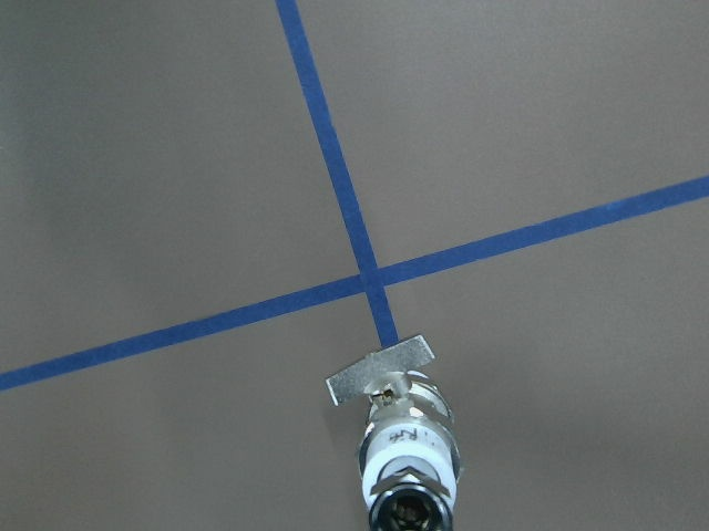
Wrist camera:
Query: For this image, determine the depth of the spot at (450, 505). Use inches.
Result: 6.7in.
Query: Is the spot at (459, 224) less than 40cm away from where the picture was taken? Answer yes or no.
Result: Yes.
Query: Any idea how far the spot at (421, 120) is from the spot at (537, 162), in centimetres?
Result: 6.2cm.
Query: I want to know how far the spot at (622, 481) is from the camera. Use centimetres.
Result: 26.6cm.
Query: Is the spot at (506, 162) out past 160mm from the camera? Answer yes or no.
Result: Yes.
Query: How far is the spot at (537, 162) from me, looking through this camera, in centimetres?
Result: 25.7cm.
